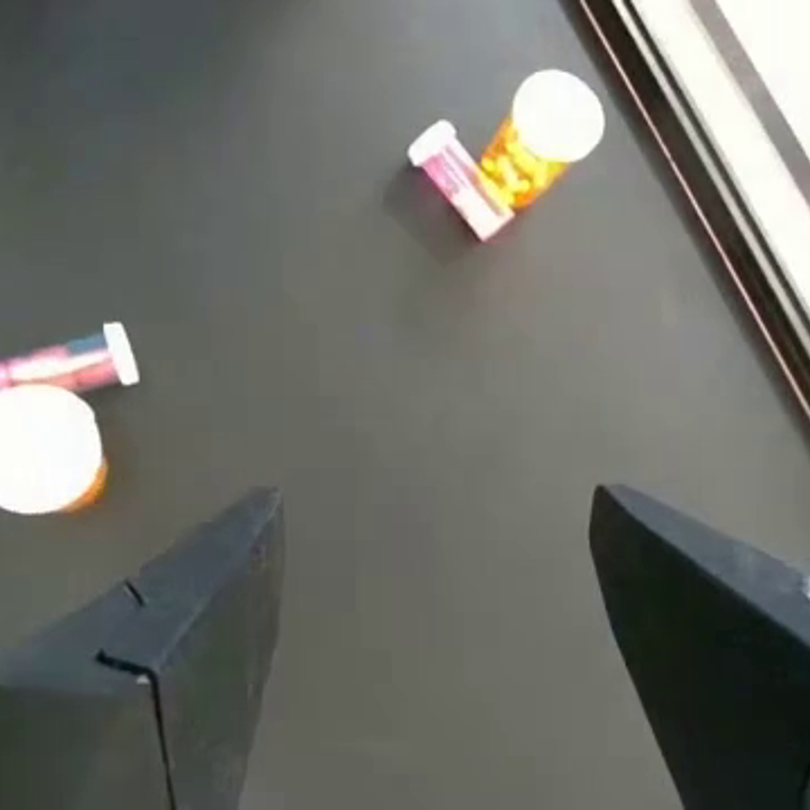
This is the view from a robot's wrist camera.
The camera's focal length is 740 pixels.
> would 10cm of forward travel leave the gripper short of the white cap at 34,439
[a] Yes [b] No
[a] Yes
> Is the white cap at 34,439 rightward of where the gripper currently is?
[a] No [b] Yes
[a] No
